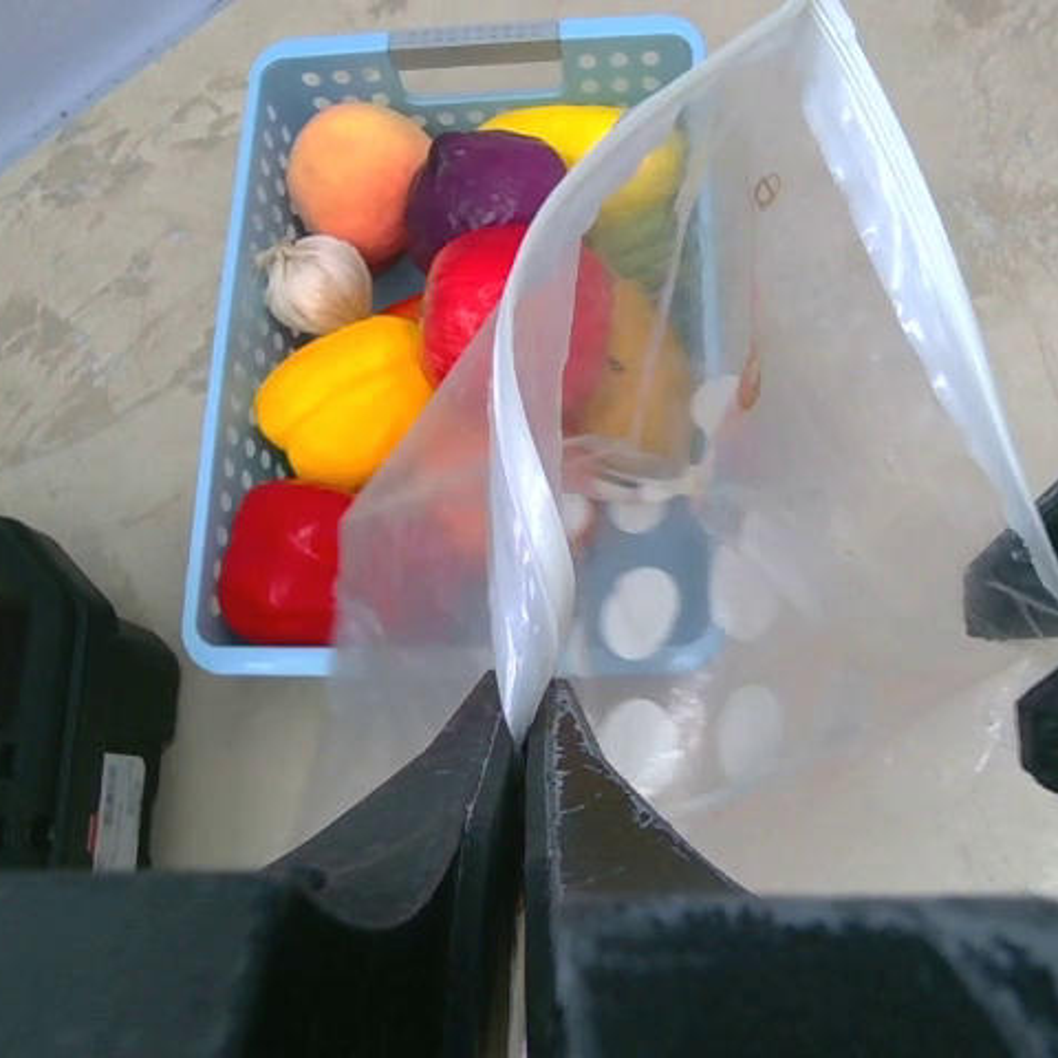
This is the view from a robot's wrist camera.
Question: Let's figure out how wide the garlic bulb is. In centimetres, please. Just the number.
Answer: 4.8

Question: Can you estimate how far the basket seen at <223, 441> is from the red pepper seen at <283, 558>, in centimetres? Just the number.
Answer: 6.7

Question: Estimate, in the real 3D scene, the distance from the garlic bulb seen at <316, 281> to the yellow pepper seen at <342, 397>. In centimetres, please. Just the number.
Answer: 5.7

